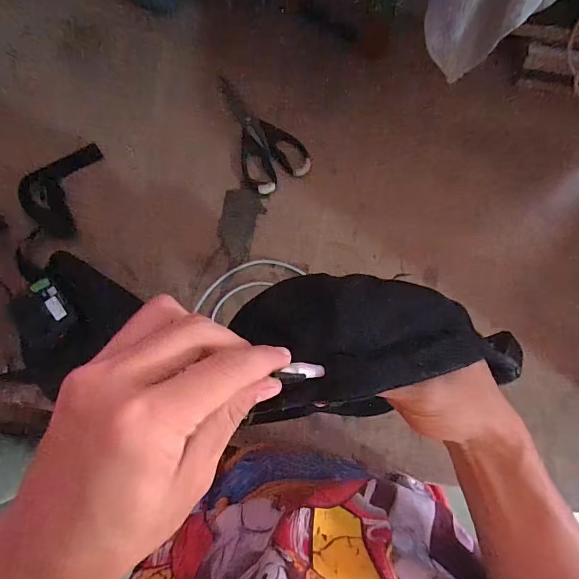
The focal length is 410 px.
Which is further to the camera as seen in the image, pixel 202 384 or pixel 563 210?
pixel 563 210

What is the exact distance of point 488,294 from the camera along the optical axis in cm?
60.5

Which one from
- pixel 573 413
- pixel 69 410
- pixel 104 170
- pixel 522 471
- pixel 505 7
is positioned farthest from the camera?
pixel 104 170

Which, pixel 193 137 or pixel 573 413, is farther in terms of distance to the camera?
pixel 193 137

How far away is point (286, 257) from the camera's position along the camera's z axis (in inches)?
23.65

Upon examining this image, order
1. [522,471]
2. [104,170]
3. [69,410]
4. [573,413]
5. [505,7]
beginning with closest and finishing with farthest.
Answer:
[69,410] → [522,471] → [505,7] → [573,413] → [104,170]

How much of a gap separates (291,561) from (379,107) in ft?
2.042

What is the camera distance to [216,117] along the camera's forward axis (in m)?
0.675

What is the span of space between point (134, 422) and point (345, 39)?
26.46 inches

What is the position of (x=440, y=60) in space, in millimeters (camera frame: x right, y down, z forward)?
(175, -264, 490)

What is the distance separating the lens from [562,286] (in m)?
0.603

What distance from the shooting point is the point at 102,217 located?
61.4 centimetres

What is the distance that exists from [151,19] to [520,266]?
0.696 m

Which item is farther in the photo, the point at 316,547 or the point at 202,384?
the point at 316,547

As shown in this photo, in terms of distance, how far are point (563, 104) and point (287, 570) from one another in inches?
29.38

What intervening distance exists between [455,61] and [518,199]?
257 mm

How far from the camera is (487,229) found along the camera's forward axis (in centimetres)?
63.3

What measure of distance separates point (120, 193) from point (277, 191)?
240 mm

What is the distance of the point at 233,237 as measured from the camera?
0.611 metres

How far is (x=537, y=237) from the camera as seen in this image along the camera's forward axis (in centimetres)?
62.5

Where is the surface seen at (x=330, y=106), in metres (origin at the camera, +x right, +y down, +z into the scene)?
(0.063, -0.283, 0.651)

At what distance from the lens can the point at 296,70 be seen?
0.675 meters

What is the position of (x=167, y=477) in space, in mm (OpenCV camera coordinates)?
(-49, 75, 159)
